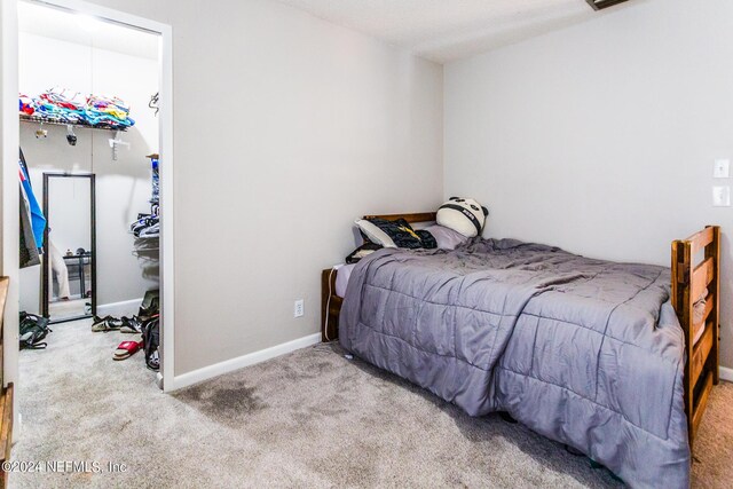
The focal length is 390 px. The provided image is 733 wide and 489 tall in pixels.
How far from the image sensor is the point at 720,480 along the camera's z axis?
150 centimetres

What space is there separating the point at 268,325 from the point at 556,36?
3035 millimetres

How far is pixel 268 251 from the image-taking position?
2.62m

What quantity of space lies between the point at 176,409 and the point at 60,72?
3031 mm

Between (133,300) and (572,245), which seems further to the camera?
(133,300)

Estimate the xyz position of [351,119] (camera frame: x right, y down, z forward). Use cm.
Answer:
(-12, -96, 303)

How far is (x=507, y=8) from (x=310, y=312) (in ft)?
8.23

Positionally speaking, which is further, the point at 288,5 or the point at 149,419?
the point at 288,5

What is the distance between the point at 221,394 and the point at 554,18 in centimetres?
332

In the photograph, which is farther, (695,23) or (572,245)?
(572,245)

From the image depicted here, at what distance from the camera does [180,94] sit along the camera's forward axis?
2.17 metres

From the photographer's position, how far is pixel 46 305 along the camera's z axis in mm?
3283

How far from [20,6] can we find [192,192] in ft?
6.62

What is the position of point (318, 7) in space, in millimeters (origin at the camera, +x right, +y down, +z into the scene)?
(-318, -1585, 2629)

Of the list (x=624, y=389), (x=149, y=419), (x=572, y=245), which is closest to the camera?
(x=624, y=389)

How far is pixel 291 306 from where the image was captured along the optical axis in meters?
2.78

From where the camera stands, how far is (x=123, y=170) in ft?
12.0

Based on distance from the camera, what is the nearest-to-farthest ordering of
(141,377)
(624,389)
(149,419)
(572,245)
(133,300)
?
(624,389) → (149,419) → (141,377) → (572,245) → (133,300)

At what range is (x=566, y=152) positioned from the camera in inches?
118

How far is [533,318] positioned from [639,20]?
227 centimetres

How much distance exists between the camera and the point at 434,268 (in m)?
2.29

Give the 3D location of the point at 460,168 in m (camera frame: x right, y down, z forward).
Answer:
(0.89, -0.71, 3.71)

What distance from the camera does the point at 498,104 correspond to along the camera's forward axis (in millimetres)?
3395
